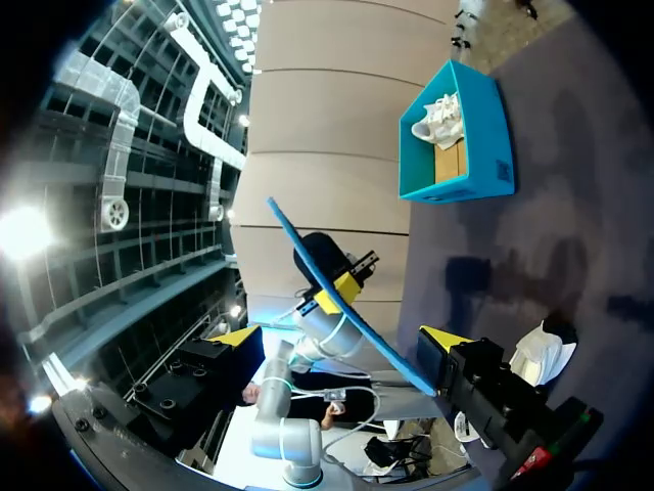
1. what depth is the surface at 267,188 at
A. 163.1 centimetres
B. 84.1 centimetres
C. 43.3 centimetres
A
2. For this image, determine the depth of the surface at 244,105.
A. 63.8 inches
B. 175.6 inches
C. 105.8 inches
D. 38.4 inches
B
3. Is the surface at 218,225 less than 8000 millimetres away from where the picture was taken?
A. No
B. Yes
B
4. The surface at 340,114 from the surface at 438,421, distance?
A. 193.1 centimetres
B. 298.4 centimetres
B
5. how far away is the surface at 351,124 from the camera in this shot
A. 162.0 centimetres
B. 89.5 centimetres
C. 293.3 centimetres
A
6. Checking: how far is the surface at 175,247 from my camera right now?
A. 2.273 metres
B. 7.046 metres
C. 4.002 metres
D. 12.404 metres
C
